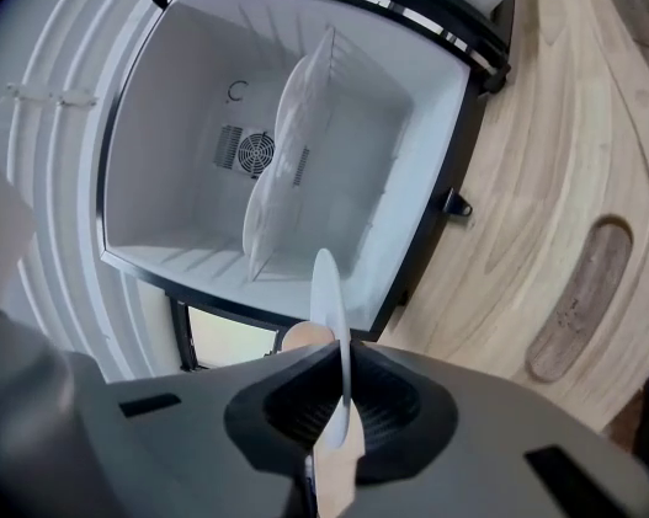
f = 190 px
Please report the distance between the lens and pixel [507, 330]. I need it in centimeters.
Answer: roughly 10.2 centimeters
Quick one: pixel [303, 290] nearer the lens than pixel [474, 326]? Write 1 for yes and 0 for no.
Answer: 0
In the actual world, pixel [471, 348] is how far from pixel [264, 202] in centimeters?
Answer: roughly 26.9 centimeters
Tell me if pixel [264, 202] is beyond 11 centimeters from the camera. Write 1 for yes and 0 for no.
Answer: 1
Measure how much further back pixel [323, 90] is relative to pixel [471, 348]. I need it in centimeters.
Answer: roughly 13.6 centimeters
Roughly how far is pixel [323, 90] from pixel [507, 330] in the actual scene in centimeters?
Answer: roughly 43.2 centimeters
